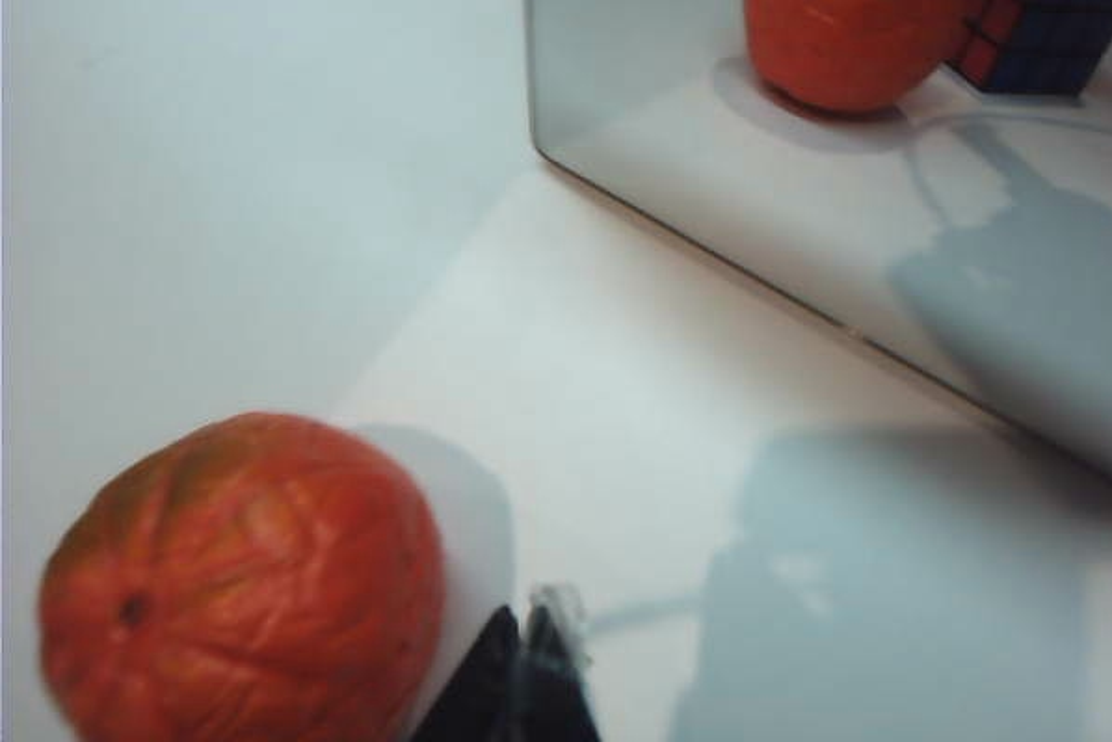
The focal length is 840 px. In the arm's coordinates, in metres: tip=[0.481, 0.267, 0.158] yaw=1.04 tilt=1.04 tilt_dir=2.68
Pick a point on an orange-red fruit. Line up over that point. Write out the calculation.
Orange-red fruit: at (242, 592)
Spot straight below the gripper: (629, 680)
Offset right in the picture ≈ -0.056 m
Offset up in the picture ≈ 0.009 m
Picture right, in the arm's axes = (cos(yaw), sin(yaw)) = (cos(1.04), sin(1.04)) = (0.506, 0.862)
Picture up, in the arm's axes = (-sin(yaw), cos(yaw)) = (-0.862, 0.506)
Move = offset right · picture right + offset up · picture up = -0.056 · (0.506, 0.862) + 0.009 · (-0.862, 0.506) = (-0.036, -0.044) m
Target = tip + move = (0.481, 0.267) + (-0.036, -0.044) = (0.445, 0.223) m
Distance to move = √((-0.036)² + (-0.044)²) = 0.057 m
Lined up to begin with (within 0.02 m)? 0.057 ≥ 0.02, so no
